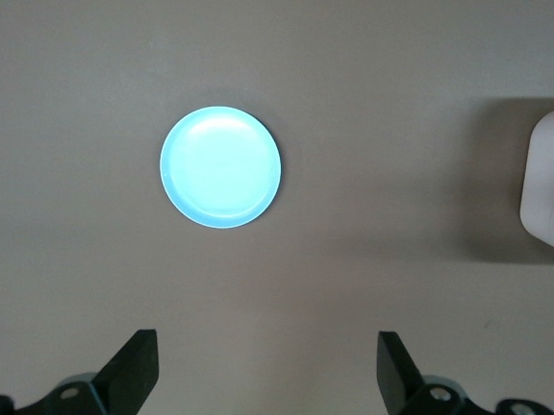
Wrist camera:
Of the two, the spot at x=489, y=123 and the spot at x=22, y=393, the one nearest the camera is the spot at x=489, y=123.
The distance between the lens and the spot at x=408, y=330 is 24.4 in.
The estimated depth of the spot at x=215, y=373 from the camera is 25.9 in.
The picture puts the spot at x=339, y=287 at a depth of 24.1 in.
The range from the camera to the spot at x=224, y=358 is 25.7 in.
The depth of the spot at x=200, y=230 is 24.1 in.
